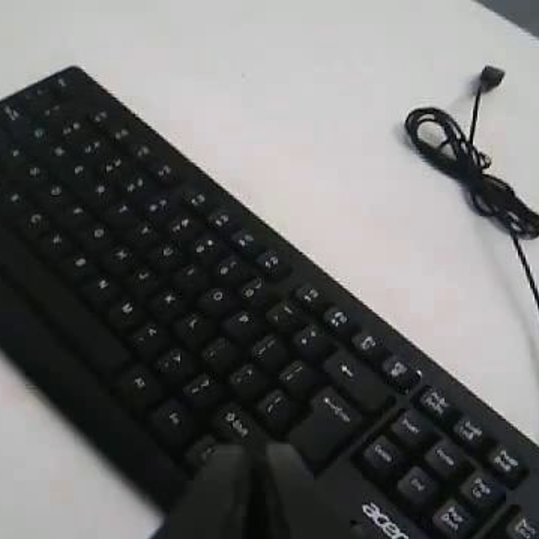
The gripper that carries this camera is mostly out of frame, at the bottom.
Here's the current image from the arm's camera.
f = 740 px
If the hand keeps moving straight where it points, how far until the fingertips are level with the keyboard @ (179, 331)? 22.9 cm.
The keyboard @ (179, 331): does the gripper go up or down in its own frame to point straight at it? Down.
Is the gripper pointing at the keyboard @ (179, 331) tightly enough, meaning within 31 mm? Nope.
